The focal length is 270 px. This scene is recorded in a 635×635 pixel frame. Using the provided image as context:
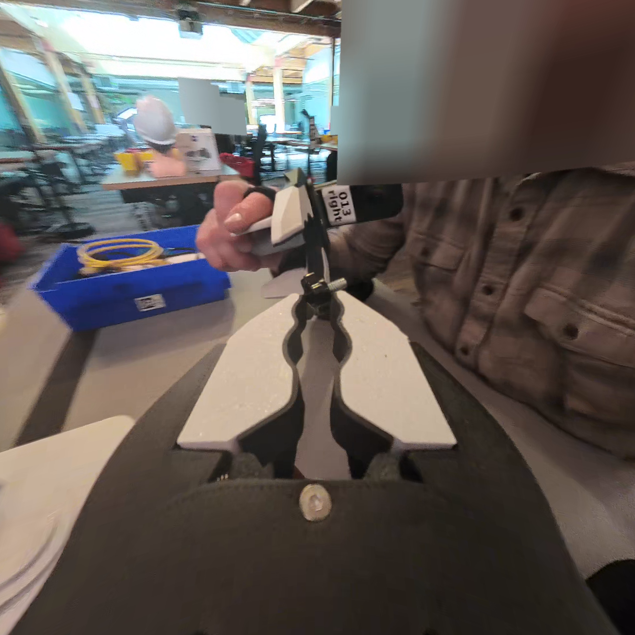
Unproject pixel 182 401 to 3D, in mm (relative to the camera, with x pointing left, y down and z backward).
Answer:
(37, 23, -73)

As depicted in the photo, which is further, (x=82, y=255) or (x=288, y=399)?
(x=82, y=255)

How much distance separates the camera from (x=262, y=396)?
0.242 feet

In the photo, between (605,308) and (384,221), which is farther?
(384,221)

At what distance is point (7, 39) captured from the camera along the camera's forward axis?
464.0 cm

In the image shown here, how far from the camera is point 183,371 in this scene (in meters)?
0.403

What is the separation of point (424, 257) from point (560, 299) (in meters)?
0.181

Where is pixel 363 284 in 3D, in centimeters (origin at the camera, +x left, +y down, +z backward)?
(-9.9, -7.2, -57.5)

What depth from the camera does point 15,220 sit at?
2.985 metres

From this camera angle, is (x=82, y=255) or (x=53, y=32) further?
(x=53, y=32)

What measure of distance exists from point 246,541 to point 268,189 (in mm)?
216

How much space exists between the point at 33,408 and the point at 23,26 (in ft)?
27.022

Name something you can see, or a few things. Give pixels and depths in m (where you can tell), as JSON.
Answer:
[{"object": "yellow cable coil", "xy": [116, 250]}, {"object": "small black knob screw", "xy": [314, 288], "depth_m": 0.129}, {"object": "grey table", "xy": [154, 360], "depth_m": 0.421}, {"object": "blue bin", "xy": [130, 285], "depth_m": 0.463}, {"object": "silver threaded stud", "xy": [337, 284], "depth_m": 0.135}]

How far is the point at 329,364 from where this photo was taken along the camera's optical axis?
415mm

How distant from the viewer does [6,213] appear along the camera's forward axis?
2.917 metres

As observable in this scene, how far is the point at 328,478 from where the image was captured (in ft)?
0.926

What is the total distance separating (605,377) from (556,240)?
5.31 inches

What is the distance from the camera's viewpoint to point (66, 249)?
0.542 metres
